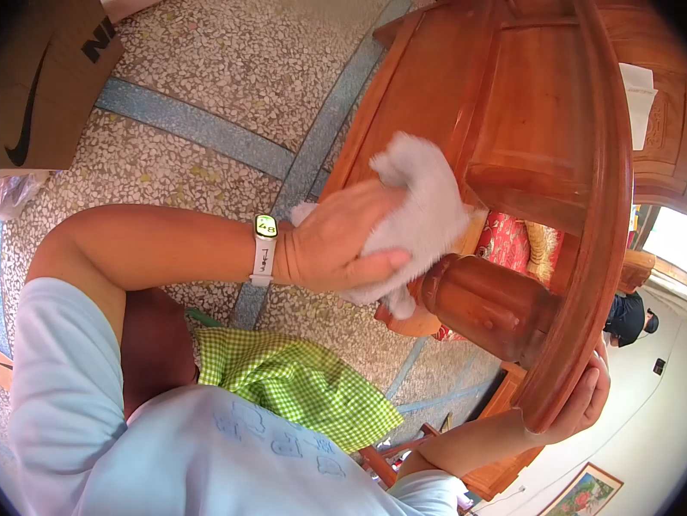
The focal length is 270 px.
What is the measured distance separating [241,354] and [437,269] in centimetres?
34.8

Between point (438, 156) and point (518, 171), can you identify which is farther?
point (518, 171)

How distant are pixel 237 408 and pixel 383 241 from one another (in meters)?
0.209

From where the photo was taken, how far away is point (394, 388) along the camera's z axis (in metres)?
1.106

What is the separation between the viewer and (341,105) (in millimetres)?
583

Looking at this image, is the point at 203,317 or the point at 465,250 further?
the point at 203,317

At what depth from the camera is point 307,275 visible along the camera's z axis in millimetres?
224

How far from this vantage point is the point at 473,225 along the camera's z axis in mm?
291

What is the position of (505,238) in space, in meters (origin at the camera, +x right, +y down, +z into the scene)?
(0.241, -0.030, 0.339)

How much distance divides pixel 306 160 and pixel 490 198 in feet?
1.452

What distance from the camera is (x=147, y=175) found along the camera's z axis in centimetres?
40.7

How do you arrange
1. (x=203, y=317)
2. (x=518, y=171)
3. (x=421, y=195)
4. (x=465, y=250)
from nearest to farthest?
1. (x=421, y=195)
2. (x=518, y=171)
3. (x=465, y=250)
4. (x=203, y=317)

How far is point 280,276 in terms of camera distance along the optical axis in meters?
0.228

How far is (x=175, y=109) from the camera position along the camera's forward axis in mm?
394

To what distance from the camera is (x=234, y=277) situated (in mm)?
209

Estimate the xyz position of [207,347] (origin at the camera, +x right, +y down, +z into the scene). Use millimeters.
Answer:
(-211, 139, 354)

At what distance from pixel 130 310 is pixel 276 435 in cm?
18.1

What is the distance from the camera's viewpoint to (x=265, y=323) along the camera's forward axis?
25.88 inches

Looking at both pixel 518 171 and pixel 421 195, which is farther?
pixel 518 171

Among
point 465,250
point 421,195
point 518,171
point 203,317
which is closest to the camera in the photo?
point 421,195

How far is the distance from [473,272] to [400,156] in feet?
0.391

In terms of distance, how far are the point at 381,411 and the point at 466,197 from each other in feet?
1.243

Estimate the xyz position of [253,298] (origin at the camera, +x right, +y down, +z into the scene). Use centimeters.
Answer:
(-22.1, 10.0, 61.9)
